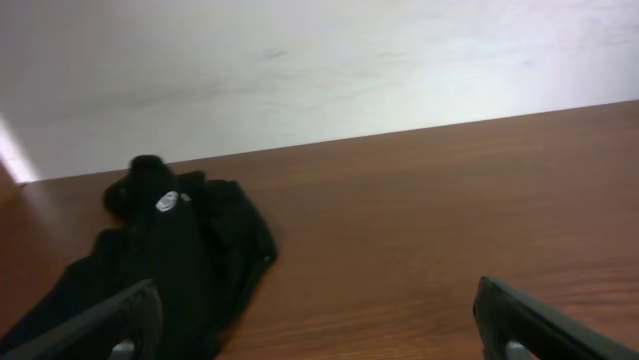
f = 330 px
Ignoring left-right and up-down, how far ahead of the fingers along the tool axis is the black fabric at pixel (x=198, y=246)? 19.2 centimetres
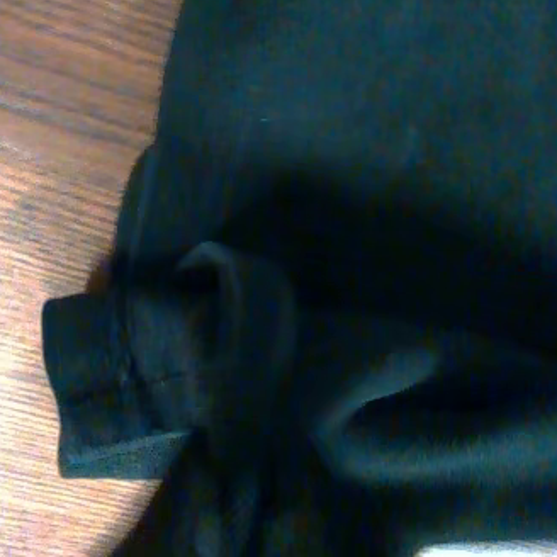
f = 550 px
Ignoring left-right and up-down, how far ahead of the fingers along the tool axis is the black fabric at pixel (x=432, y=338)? 5.4 centimetres
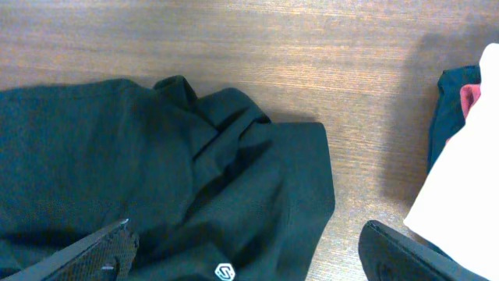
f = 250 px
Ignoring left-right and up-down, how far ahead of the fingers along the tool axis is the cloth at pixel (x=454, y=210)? 9.8 centimetres
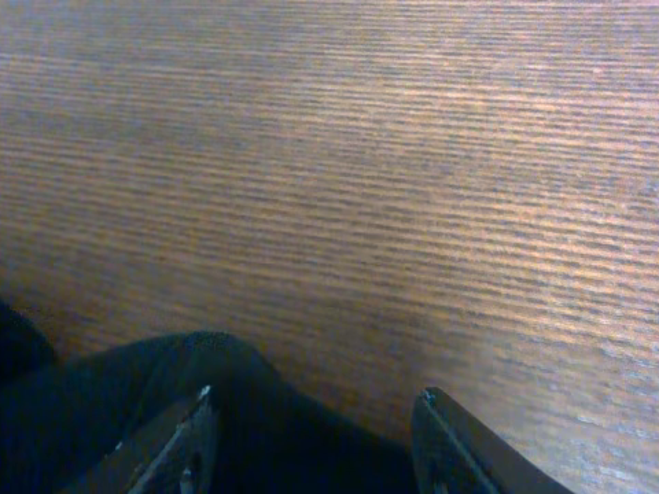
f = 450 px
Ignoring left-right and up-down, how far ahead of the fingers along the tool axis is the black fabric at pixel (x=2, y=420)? 0.8 centimetres
